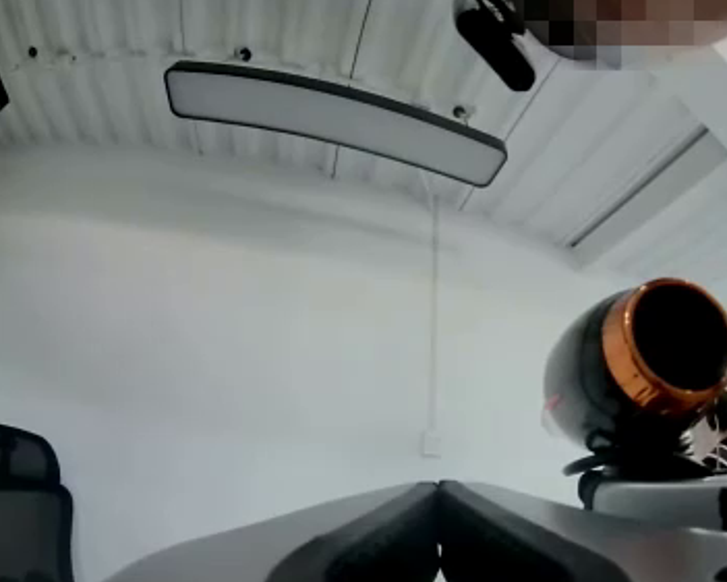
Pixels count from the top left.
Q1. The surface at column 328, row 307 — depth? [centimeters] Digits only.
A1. 142.4

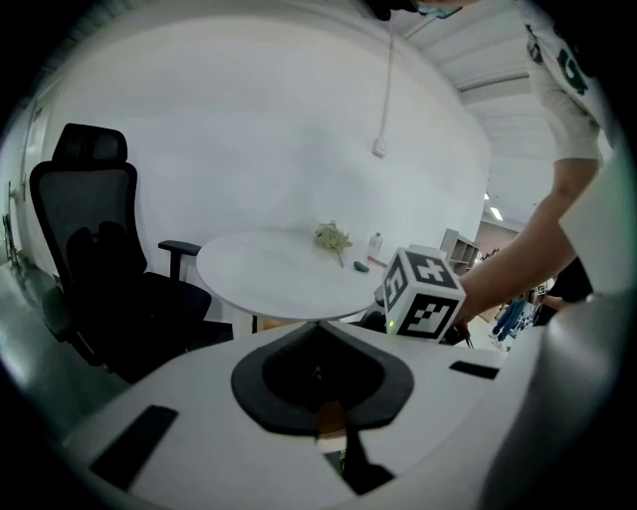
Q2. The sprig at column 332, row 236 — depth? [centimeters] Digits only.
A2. 65.7

